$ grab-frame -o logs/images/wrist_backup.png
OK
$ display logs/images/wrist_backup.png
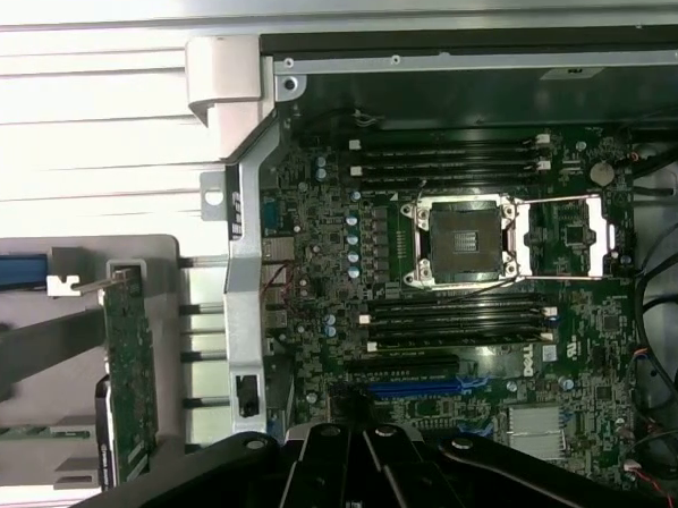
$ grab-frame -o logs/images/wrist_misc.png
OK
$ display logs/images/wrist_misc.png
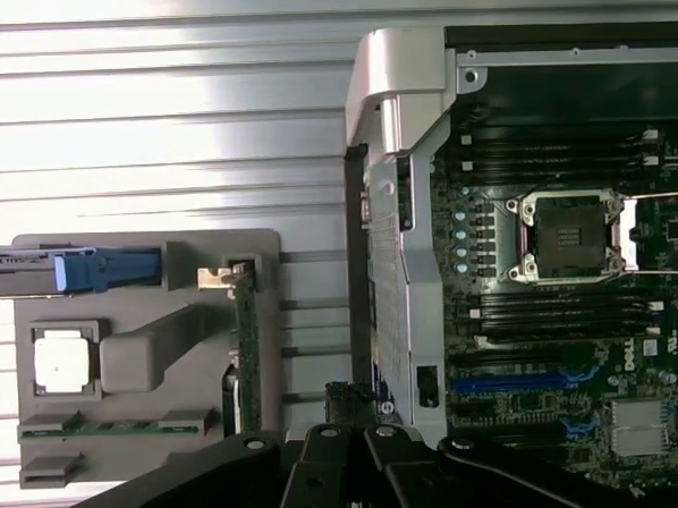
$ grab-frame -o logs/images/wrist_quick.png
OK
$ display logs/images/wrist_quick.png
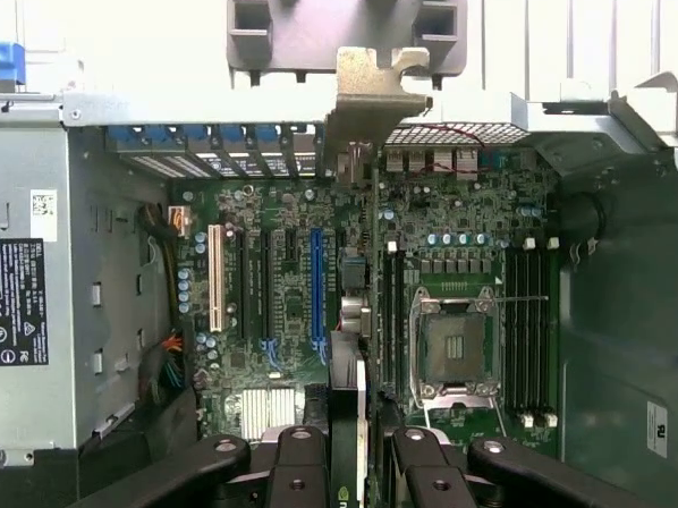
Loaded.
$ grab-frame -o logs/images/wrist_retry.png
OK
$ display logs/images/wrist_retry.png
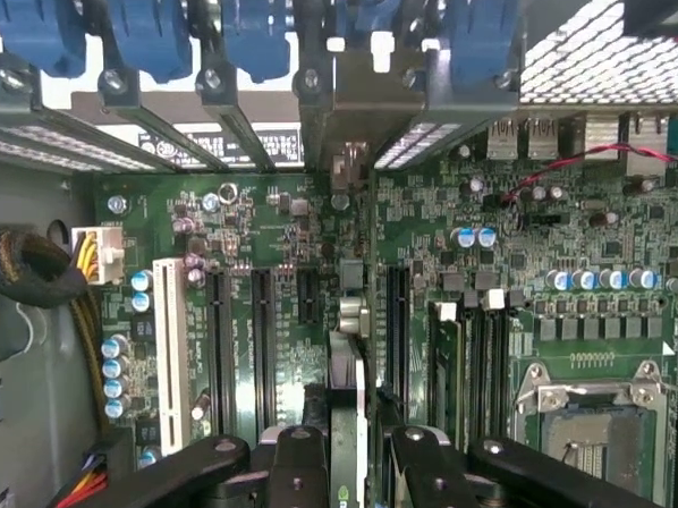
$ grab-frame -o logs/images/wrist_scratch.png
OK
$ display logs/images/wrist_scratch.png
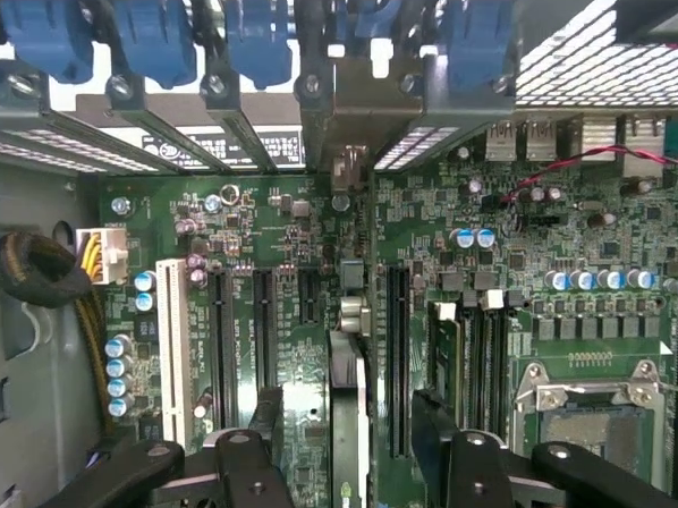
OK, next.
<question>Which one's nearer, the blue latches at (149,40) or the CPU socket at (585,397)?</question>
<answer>The blue latches</answer>
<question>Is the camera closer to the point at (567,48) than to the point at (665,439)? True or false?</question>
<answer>True</answer>
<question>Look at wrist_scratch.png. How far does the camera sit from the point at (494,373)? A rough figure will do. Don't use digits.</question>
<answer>Twenty-one centimetres</answer>
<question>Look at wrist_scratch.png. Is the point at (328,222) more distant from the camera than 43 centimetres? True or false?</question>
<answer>False</answer>
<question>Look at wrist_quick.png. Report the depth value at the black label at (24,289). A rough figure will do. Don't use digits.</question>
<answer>Twenty-two centimetres</answer>
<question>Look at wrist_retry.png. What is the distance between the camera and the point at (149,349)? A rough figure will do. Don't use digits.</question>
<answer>Twenty centimetres</answer>
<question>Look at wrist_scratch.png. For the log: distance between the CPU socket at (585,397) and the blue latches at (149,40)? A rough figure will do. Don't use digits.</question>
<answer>Twenty-three centimetres</answer>
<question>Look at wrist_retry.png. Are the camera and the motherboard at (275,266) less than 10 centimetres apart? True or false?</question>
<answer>False</answer>
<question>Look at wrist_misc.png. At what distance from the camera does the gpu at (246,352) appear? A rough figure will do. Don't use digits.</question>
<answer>Thirty-one centimetres</answer>
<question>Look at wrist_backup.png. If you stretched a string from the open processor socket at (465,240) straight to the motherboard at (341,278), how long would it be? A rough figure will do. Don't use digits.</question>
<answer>Ten centimetres</answer>
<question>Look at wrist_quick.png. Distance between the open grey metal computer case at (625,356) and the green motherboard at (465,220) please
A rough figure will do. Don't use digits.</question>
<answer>Fifteen centimetres</answer>
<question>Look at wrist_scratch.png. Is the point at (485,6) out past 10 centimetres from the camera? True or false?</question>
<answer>False</answer>
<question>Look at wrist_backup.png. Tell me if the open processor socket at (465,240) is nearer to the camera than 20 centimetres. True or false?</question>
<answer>False</answer>
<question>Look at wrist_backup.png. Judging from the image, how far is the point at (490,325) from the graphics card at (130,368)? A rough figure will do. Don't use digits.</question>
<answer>Twenty-eight centimetres</answer>
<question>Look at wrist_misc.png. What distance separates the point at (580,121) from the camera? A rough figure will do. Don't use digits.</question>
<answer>Thirty-six centimetres</answer>
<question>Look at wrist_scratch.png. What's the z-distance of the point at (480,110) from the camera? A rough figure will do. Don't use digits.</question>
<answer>Ten centimetres</answer>
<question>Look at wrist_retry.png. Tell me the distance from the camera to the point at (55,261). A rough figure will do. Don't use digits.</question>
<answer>Sixteen centimetres</answer>
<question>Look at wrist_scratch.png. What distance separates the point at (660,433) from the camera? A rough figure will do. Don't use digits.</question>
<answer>Twenty-two centimetres</answer>
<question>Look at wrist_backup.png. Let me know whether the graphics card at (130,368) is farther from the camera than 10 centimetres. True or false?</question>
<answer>True</answer>
